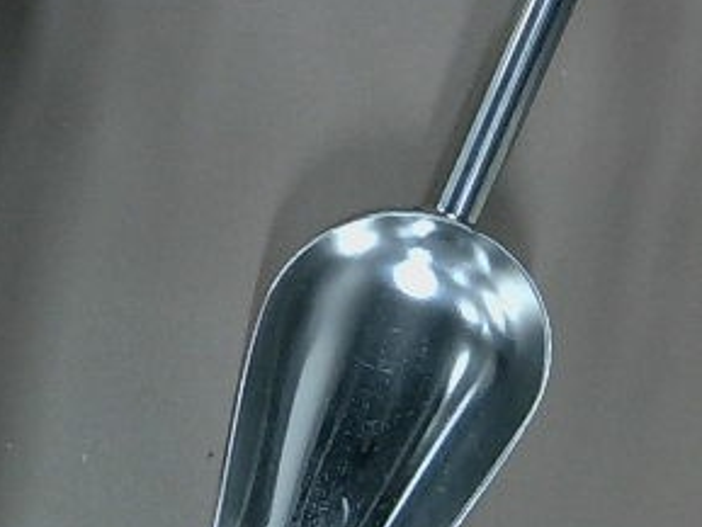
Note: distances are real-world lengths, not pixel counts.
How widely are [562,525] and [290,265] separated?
0.147 m

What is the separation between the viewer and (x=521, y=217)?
0.423m

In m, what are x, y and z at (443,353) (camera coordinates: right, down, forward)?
(0.031, 0.030, 0.390)

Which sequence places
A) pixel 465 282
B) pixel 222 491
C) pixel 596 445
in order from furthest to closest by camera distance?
pixel 596 445
pixel 222 491
pixel 465 282

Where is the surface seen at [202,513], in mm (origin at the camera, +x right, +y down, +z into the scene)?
(-54, 91, 409)

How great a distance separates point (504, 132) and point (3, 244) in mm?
179

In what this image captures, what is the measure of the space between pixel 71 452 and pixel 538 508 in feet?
0.563

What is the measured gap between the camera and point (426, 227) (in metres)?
0.371

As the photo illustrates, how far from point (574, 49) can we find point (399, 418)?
150 millimetres

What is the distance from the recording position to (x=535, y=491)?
1.403 ft

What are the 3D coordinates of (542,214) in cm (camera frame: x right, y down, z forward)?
(7.0, -1.8, 42.4)

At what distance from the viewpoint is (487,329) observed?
0.384 m

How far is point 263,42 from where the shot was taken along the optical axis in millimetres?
404

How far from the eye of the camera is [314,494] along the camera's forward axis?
15.65 inches

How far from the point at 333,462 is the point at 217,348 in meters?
0.058

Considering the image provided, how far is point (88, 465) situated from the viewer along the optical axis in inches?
15.81

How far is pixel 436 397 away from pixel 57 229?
0.146 m

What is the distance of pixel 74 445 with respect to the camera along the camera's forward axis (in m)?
0.400

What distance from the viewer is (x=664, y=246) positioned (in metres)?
0.431

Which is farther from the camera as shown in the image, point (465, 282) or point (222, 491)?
point (222, 491)

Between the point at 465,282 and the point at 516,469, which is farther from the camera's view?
the point at 516,469

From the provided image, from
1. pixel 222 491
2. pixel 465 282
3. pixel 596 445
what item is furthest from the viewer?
pixel 596 445
